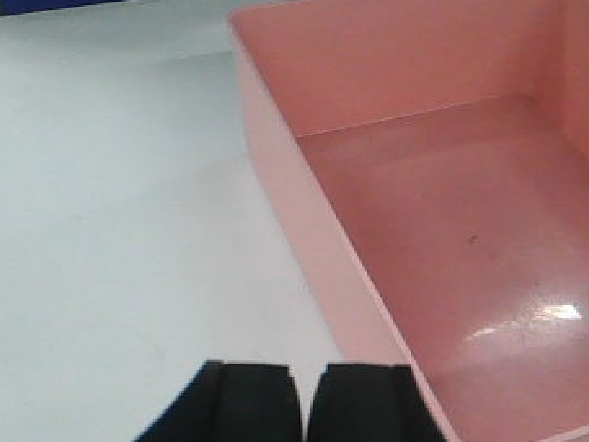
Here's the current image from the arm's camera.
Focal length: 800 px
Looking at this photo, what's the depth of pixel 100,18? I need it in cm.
60 cm
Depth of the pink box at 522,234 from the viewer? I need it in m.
0.47 m
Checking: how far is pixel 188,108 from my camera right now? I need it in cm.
54 cm
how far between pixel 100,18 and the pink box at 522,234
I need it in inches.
14 in
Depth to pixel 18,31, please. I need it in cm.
58 cm
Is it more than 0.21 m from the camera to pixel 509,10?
Yes
